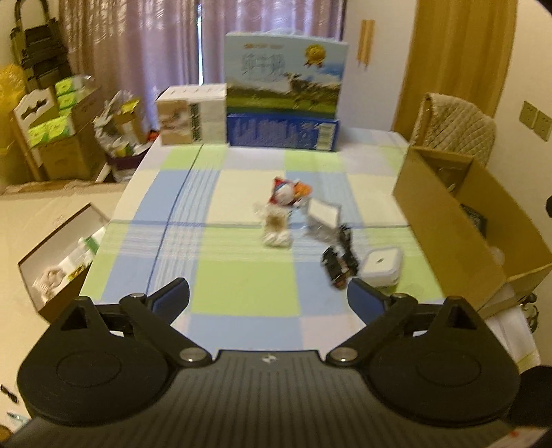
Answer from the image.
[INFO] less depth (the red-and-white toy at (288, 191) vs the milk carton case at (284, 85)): red-and-white toy
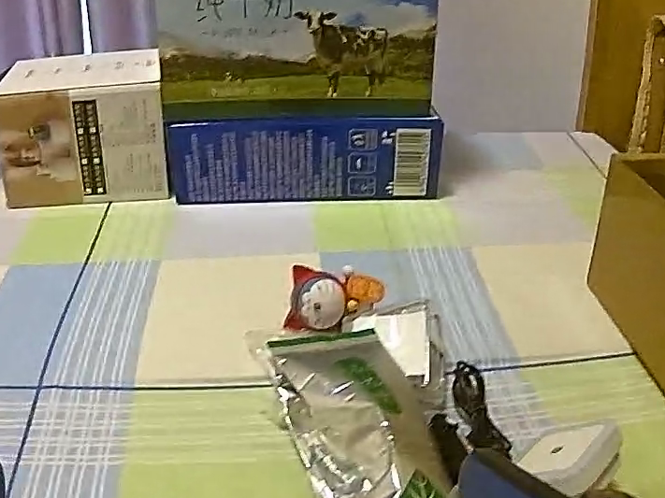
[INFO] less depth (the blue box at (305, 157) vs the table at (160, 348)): table
